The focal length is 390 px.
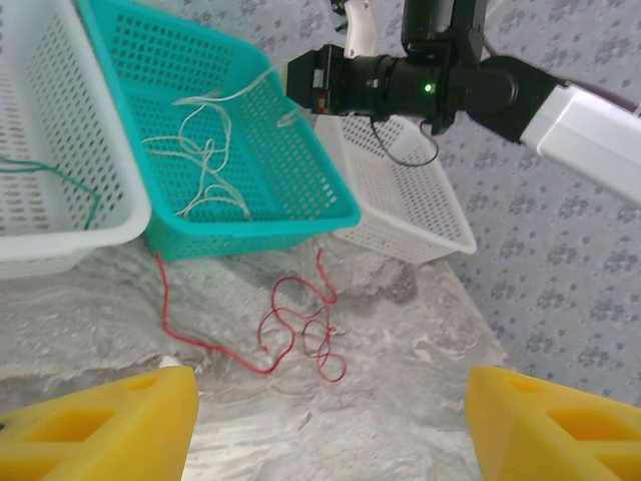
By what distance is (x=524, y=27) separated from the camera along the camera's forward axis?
72.7 cm

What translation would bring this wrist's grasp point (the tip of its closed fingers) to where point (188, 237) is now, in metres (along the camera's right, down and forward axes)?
(-0.126, -0.038, 0.266)

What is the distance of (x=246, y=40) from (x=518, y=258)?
24.56 inches

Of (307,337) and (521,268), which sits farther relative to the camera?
(521,268)

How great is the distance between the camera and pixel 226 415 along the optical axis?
0.359 metres

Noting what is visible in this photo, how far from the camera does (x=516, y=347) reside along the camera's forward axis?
768 millimetres

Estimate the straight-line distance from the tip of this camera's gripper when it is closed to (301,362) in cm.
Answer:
36.5

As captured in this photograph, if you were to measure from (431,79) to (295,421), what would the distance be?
35.3 centimetres

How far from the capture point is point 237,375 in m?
0.389

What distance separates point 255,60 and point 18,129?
334 mm

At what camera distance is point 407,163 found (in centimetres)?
81.3

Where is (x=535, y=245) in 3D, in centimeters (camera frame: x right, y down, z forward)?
(39.6, 0.7, 73.6)

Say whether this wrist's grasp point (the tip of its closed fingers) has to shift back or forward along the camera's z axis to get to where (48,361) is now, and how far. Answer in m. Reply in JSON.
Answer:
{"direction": "forward", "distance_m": 0.211}

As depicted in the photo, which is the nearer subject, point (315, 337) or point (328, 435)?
point (328, 435)

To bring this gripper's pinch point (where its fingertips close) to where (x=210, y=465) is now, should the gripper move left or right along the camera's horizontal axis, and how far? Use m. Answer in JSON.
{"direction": "left", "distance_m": 0.098}

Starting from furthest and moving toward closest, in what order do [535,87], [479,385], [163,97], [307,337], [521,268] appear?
[521,268]
[163,97]
[307,337]
[535,87]
[479,385]

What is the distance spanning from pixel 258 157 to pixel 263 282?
0.693 ft

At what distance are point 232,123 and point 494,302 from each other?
604 millimetres

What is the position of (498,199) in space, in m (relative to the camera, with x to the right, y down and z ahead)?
(0.344, -0.082, 0.779)

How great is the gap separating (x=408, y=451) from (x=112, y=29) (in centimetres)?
61.8

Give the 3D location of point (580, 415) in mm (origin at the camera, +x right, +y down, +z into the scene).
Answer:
(46, 31, 70)

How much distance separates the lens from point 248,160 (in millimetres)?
595

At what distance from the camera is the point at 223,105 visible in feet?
2.068

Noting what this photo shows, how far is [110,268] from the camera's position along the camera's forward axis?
377 mm

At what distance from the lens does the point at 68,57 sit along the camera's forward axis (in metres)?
0.385

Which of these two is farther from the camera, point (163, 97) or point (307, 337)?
point (163, 97)

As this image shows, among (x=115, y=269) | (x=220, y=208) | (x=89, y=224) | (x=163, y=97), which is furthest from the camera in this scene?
(x=163, y=97)
